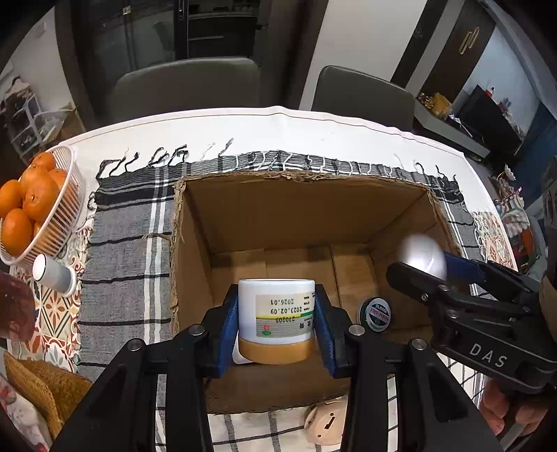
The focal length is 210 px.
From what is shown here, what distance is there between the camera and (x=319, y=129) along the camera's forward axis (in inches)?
16.75

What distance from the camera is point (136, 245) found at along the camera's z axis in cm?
25.2

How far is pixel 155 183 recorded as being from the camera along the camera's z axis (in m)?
0.30

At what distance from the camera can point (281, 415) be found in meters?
0.19

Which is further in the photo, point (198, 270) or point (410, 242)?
point (410, 242)

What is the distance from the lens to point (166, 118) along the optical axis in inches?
15.02

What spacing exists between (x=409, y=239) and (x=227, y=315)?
8.46 inches

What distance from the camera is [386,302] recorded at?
24.2 cm

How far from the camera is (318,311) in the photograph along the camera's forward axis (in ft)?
0.32

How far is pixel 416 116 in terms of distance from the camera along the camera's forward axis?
1854 millimetres

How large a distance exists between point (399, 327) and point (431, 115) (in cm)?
256.3

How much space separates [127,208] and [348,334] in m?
0.34

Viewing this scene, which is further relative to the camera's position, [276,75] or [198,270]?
[276,75]

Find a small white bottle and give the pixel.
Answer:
(52, 273)

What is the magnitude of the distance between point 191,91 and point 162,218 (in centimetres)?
32.4

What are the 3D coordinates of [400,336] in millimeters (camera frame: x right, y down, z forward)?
(146, 118, 201)

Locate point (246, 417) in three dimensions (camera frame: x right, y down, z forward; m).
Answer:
(-0.034, 0.213, 0.183)

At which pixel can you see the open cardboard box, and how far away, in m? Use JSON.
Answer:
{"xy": [303, 209], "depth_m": 0.187}

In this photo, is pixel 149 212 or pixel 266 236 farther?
pixel 149 212
